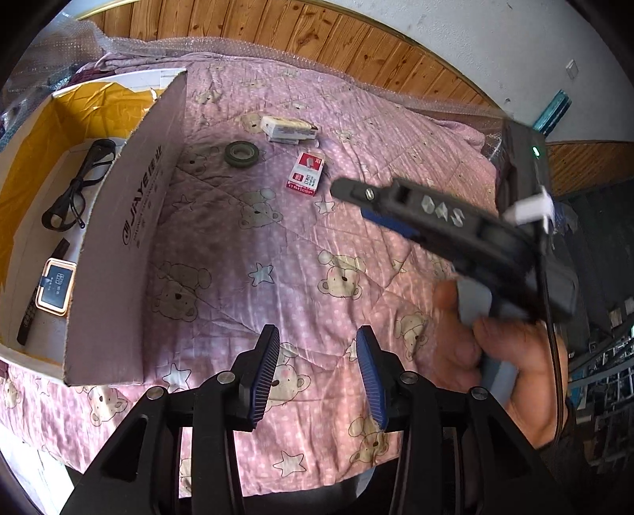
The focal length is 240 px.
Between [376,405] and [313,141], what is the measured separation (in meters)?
0.393

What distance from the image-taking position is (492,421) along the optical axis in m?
0.051

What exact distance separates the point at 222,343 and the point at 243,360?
0.416 feet

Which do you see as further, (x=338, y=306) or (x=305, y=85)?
(x=305, y=85)

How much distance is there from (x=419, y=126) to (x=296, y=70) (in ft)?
1.277

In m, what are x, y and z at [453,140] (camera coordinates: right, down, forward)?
(0.459, -0.429, 0.639)

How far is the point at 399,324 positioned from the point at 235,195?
245 millimetres

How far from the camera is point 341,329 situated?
0.806 feet

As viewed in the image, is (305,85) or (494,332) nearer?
(494,332)

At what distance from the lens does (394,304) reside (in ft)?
0.904

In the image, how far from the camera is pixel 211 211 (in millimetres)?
249

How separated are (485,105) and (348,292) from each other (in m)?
0.936

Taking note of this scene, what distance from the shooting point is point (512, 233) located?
8.6 cm

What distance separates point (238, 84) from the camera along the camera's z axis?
15.35 inches

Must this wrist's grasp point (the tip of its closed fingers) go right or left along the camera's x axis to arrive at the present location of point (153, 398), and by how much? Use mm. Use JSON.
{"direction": "left", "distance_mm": 56}

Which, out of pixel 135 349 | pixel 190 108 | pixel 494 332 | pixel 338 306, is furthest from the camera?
pixel 190 108

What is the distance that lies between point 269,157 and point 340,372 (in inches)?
11.43

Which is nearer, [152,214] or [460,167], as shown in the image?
[152,214]

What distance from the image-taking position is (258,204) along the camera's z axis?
0.908 ft

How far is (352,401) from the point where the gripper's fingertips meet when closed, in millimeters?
125

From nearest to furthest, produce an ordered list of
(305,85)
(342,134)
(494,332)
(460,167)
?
(494,332), (342,134), (305,85), (460,167)

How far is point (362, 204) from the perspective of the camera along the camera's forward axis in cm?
16.2

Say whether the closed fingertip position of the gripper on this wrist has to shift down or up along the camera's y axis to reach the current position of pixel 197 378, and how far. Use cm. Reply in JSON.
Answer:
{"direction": "down", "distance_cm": 6.0}

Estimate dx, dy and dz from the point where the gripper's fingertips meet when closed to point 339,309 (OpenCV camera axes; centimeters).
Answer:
(2.4, 0.9, 12.3)

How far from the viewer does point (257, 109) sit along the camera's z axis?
0.365 metres

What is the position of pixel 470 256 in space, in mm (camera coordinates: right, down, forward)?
(83, -6, 112)

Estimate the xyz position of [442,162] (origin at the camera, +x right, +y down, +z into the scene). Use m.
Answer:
(0.327, -0.277, 0.531)
